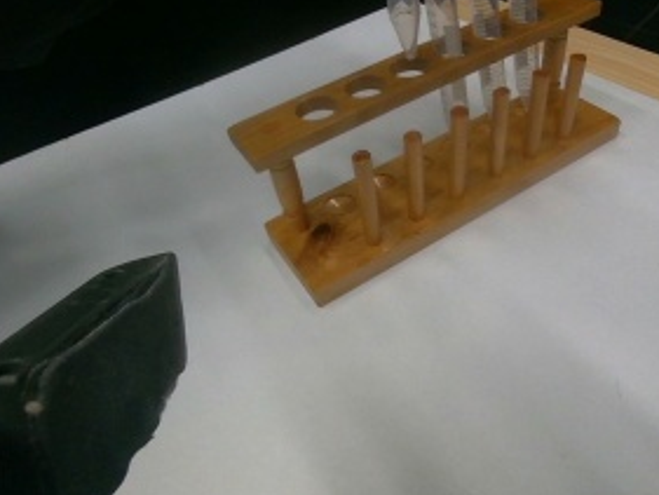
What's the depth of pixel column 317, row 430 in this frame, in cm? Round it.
approximately 23cm

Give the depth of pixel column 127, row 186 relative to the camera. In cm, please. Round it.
approximately 40cm

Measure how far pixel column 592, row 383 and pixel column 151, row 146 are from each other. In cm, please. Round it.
approximately 37cm

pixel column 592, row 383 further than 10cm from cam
yes

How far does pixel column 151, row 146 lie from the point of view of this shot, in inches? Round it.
approximately 17in

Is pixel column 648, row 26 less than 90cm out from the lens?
no

